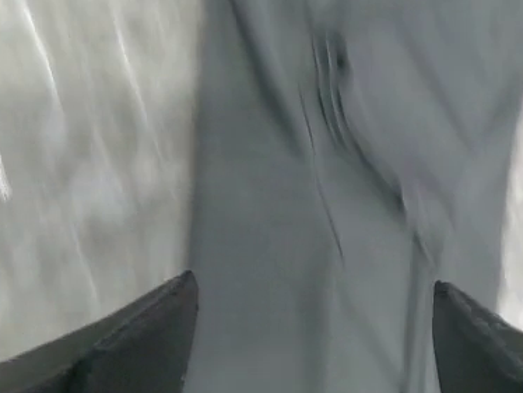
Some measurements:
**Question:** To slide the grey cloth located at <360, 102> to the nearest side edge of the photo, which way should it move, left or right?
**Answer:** right

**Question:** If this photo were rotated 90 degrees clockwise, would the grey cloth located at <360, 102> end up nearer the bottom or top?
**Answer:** bottom

